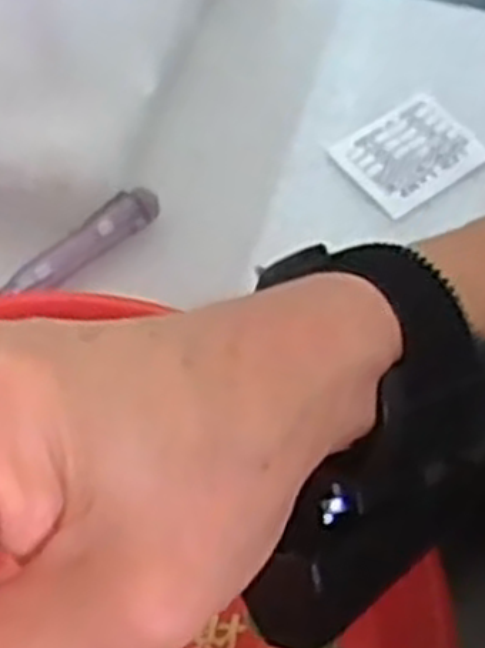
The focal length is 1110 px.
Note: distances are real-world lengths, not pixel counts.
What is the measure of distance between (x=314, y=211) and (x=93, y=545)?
0.873ft

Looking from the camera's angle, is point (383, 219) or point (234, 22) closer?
point (383, 219)

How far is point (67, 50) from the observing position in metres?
0.421

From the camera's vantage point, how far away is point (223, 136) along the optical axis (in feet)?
1.440

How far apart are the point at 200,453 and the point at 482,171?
28.0cm

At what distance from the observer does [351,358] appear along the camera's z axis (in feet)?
0.727

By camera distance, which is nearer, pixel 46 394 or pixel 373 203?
pixel 46 394

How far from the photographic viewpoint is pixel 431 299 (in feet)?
0.821

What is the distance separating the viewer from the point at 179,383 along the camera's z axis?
19.5cm

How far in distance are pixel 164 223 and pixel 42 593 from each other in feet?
0.823

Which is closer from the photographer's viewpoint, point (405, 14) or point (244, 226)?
point (244, 226)

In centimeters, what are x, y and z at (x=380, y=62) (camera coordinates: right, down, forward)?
(5.7, -10.8, 46.2)

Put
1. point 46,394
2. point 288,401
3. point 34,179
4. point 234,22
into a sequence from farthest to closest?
point 234,22 → point 34,179 → point 288,401 → point 46,394

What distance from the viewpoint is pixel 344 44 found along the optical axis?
47.2cm

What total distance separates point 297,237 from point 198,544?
0.252 m

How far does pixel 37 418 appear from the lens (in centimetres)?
17.9

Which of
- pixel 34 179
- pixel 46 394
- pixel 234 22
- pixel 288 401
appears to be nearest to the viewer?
pixel 46 394

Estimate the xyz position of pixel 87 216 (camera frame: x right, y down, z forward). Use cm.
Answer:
(-5.7, -4.0, 42.0)

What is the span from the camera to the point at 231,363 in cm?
20.5

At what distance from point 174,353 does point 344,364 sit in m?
0.037

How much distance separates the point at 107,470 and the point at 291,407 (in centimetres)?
3.9

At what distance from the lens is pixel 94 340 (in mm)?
196

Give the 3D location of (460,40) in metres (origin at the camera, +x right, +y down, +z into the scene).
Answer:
(0.092, -0.120, 0.472)
